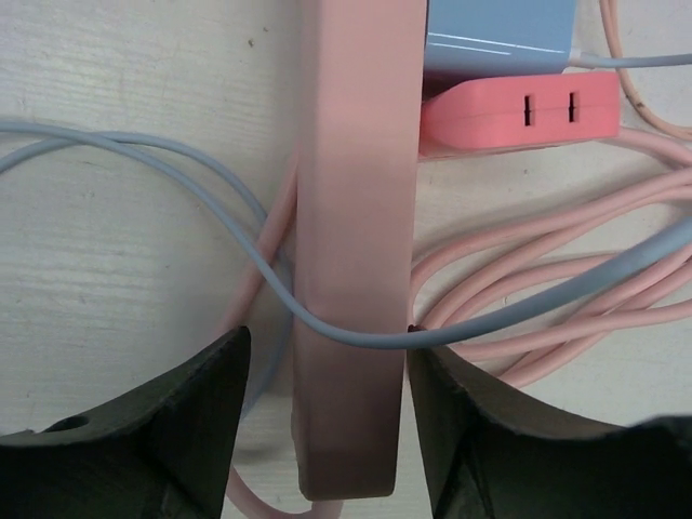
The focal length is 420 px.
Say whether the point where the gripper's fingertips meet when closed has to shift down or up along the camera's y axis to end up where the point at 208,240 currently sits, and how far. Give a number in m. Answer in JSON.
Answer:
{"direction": "up", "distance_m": 0.032}

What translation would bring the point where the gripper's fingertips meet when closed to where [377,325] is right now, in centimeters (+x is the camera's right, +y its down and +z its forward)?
(1.4, -0.9, -4.5)

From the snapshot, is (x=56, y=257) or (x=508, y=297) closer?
(x=56, y=257)

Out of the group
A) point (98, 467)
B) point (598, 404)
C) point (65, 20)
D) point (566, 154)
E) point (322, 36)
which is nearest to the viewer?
point (98, 467)

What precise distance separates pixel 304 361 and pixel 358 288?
2.3cm

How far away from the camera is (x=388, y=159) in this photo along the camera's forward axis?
0.311ft

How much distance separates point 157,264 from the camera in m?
0.14

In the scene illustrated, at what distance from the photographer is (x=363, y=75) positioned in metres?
0.09

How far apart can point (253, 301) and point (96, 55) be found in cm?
9.3

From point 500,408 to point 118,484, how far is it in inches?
2.56

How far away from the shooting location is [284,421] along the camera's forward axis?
0.561ft

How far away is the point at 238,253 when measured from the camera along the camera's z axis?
0.498 feet

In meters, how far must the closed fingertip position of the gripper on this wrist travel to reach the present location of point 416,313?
0.04

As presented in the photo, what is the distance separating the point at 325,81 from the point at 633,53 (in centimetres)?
16.5

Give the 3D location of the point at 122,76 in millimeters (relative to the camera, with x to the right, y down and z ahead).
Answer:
(-72, -58, 130)

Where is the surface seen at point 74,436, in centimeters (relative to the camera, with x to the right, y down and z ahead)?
(-4.2, 2.6, 6.2)

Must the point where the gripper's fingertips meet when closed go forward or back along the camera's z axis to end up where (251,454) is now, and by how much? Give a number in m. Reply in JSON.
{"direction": "forward", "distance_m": 0.022}

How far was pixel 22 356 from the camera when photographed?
13.9 cm

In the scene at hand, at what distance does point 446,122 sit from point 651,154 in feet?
0.49

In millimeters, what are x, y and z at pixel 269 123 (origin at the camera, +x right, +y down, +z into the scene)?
(-29, -48, 145)

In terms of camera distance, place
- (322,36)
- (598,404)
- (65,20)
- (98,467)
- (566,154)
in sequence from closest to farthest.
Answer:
(98,467) → (322,36) → (65,20) → (566,154) → (598,404)

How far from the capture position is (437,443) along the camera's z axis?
0.10m

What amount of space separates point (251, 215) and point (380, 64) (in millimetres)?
76

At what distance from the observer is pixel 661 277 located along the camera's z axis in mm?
197

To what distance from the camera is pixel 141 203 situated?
13.9cm

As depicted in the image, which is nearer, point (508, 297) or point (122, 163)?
point (122, 163)

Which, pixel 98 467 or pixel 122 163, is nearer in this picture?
pixel 98 467
